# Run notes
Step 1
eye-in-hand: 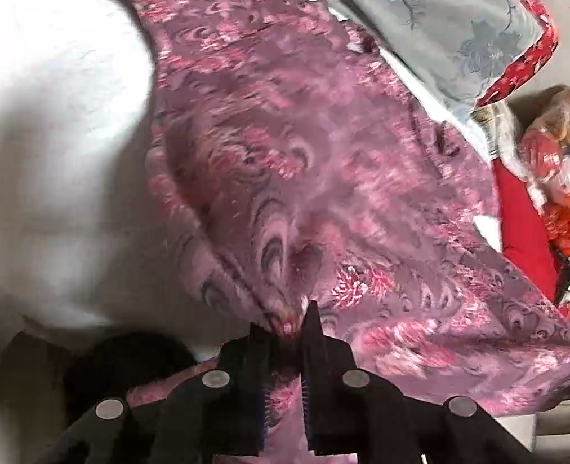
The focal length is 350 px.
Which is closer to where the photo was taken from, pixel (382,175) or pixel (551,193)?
It's pixel (382,175).

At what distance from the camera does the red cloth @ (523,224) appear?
I'd estimate 80.7 centimeters.

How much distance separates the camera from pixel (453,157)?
53.8 centimeters from the camera.

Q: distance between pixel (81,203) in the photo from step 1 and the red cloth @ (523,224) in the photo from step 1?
Close to 100.6 centimeters.

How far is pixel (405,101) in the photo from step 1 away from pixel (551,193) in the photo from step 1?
Estimated: 74.7 centimeters.

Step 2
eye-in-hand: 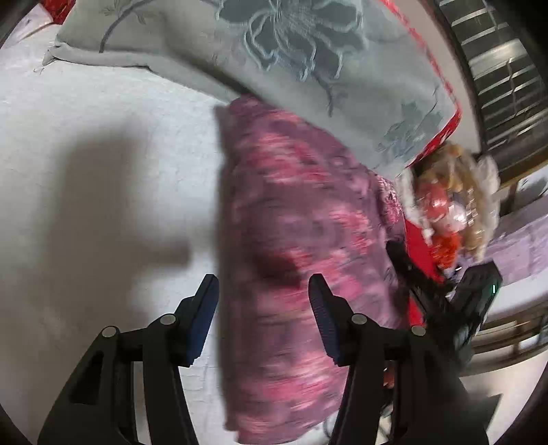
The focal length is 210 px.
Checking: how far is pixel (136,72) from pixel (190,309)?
~27.6 centimeters

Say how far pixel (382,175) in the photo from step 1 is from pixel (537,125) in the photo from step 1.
Estimated: 88.7 centimeters.

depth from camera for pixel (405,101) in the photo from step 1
Around 50.6 centimeters.

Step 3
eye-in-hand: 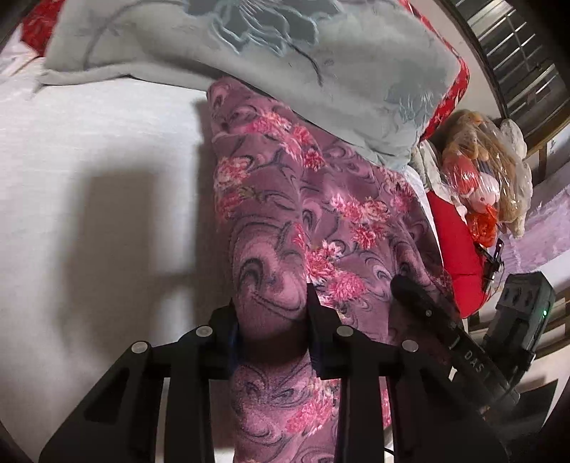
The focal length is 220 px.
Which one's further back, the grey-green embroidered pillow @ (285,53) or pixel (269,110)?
That would be the grey-green embroidered pillow @ (285,53).

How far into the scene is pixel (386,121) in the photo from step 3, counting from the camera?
About 26.8 centimeters.

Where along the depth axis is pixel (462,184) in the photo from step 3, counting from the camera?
I'd say 50.4 centimeters.

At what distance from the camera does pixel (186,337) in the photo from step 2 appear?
Around 6.6 centimeters.

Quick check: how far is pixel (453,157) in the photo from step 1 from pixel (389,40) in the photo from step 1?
The distance is about 23.2 centimeters.

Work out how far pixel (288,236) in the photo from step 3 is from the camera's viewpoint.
It's roughly 11.8 centimeters from the lens.

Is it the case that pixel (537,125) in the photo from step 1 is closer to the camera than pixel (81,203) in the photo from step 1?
No

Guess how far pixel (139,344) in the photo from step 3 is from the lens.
6.3 centimeters from the camera.

